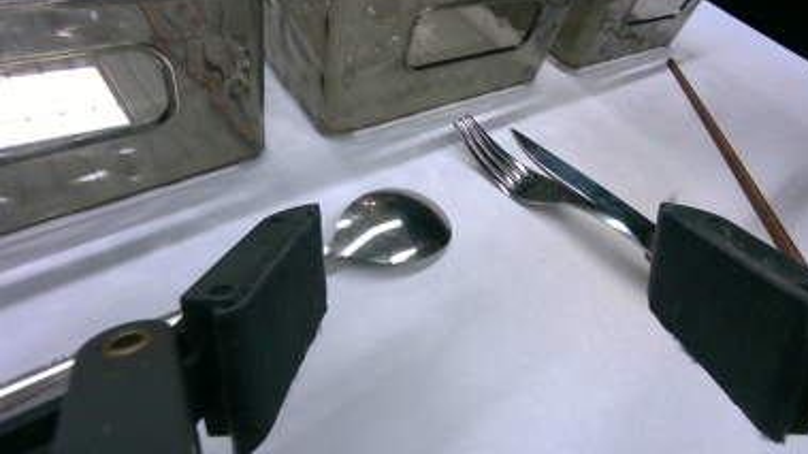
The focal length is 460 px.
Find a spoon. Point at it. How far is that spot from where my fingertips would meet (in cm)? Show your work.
Where the fingertips would meet: at (491, 229), depth ≈ 11.4 cm
Spoon: at (386, 229), depth ≈ 18.4 cm
Forward = object depth - fingertip depth = 18.4 - 11.4 = 7.0 cm
Right of the fingertips ≈ -3.5 cm
Down from the fingertips ≈ 0.5 cm
Distance = √(forward² + right² + down²) = √(7.0² + (-3.5)² + 0.5²) = 7.8 cm
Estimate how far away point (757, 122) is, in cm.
34.4
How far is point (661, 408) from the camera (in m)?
0.17
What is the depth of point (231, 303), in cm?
6.3
